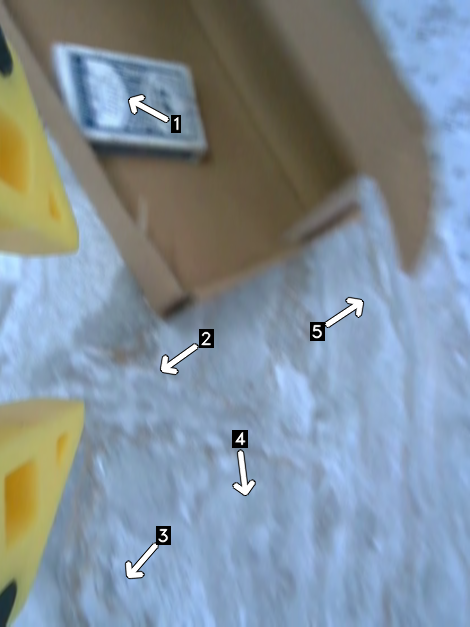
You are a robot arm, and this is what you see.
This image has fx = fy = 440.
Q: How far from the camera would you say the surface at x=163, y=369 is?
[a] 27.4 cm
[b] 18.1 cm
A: [a]
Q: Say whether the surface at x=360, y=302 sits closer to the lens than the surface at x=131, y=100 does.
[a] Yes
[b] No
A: [b]
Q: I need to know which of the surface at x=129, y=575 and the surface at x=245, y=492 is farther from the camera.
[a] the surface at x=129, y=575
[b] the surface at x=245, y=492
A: [b]
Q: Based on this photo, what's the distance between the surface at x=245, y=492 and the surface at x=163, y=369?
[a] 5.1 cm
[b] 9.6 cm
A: [b]
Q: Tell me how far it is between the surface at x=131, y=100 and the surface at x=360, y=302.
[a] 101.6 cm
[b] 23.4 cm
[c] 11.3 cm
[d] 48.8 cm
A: [b]
